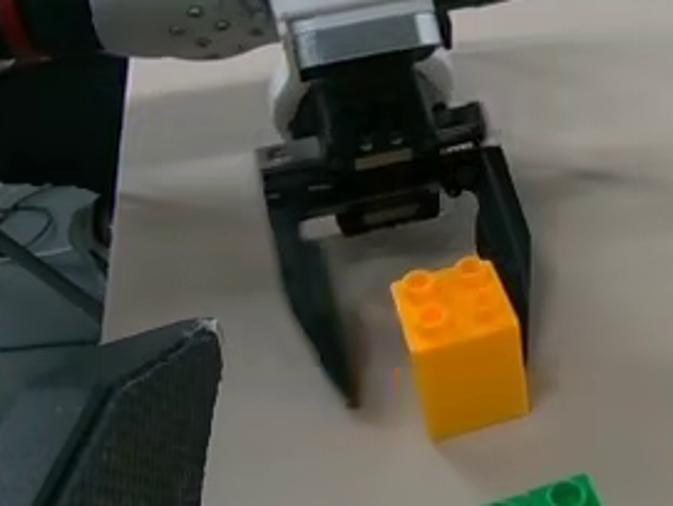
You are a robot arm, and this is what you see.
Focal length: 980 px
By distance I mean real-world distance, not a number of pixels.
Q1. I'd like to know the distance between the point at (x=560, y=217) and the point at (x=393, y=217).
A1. 0.061m

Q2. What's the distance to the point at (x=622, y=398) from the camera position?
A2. 0.275m

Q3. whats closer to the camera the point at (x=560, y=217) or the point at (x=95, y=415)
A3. the point at (x=95, y=415)

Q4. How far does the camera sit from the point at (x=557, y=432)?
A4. 0.271m

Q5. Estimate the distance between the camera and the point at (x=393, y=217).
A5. 0.339m

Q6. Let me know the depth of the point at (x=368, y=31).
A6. 0.274m

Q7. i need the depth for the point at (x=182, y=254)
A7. 0.377m

